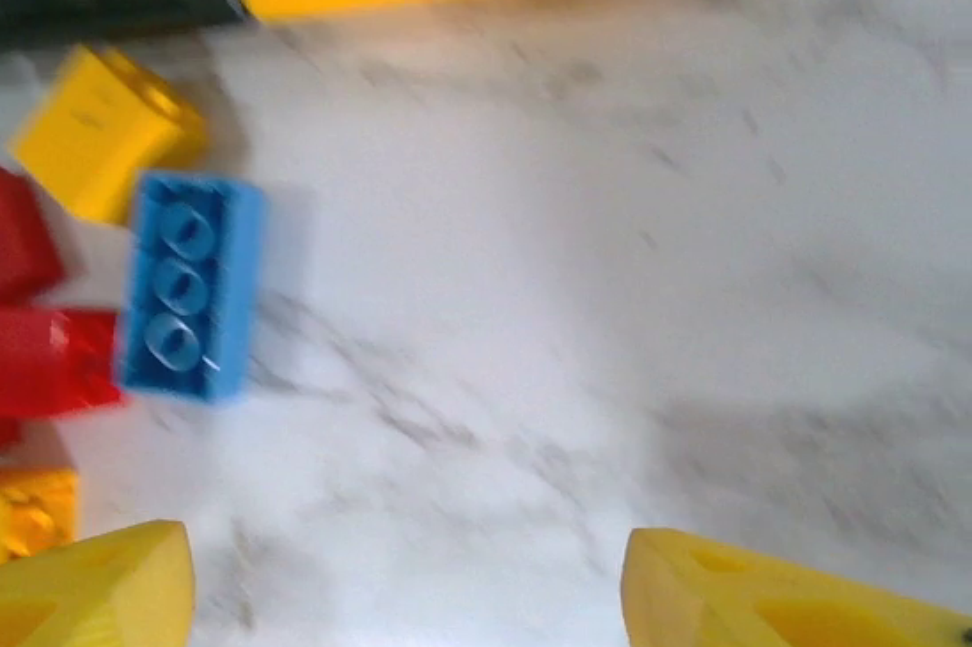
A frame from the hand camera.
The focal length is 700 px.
**To reach the tilted yellow block seen at <103, 128> in this image, which way should the blue three-stud brick seen at <188, 309> go vertically?**
Up.

**left or right: which way must the blue three-stud brick seen at <188, 309> be moved to line up with the gripper?**
Right.

**Would you say the tilted yellow block seen at <103, 128> sits to the left of the gripper? Yes or no?**
Yes.

